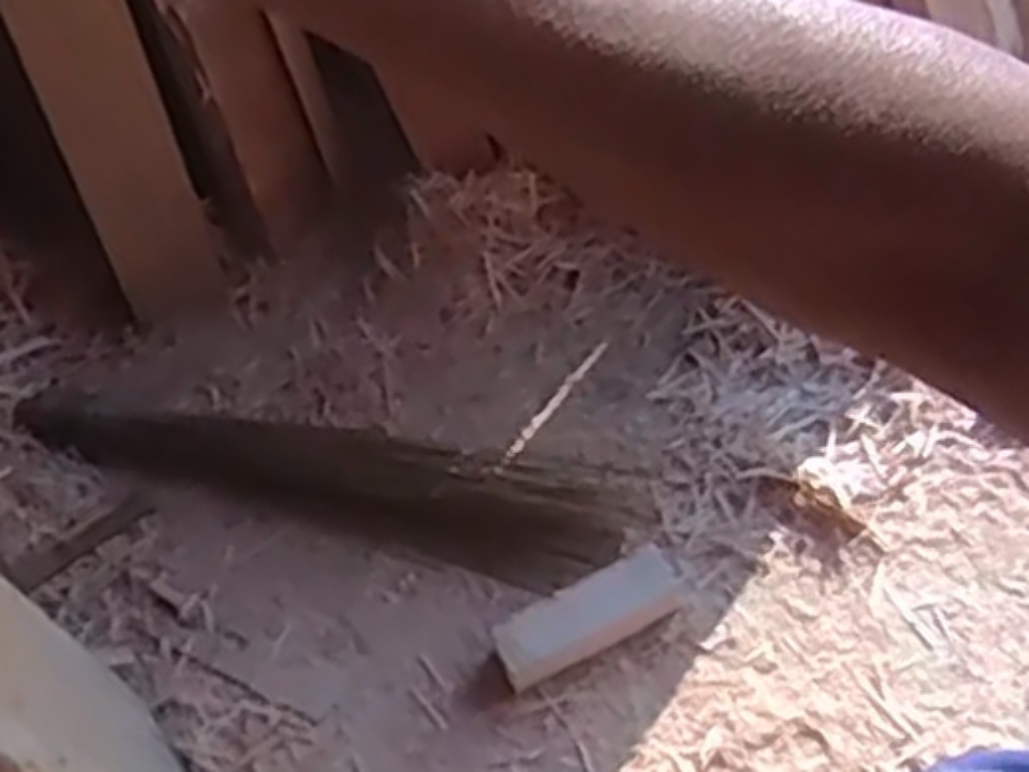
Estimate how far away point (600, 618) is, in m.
0.822
